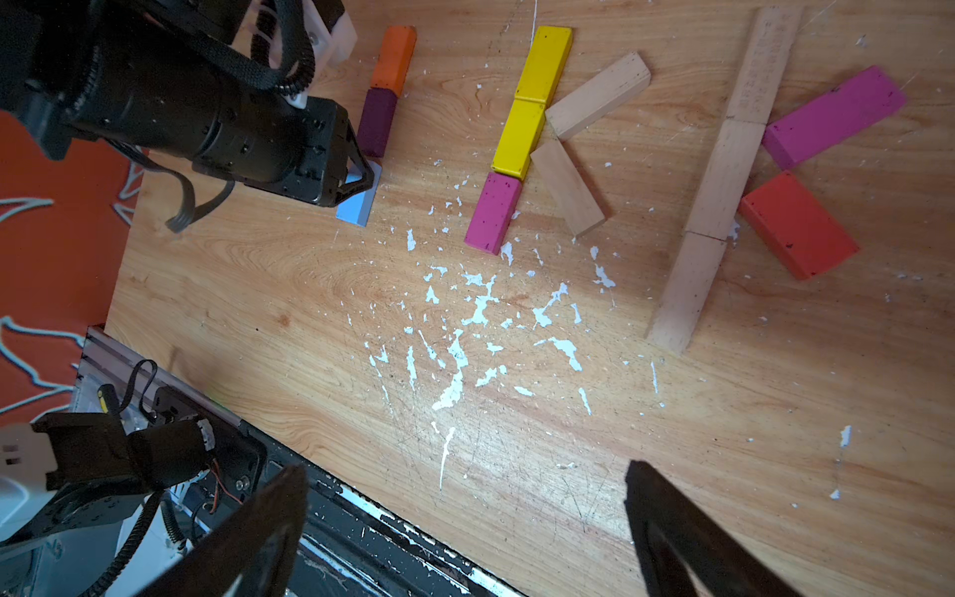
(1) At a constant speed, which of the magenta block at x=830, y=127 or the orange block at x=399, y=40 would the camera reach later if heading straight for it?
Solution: the orange block
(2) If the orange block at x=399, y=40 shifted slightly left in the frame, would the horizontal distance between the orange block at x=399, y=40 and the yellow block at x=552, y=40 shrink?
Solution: no
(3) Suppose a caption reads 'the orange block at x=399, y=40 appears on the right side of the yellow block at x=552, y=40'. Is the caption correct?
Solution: no
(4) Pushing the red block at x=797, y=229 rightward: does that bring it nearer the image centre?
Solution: no
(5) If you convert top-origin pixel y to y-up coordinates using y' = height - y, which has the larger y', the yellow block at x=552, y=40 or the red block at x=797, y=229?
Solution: the yellow block
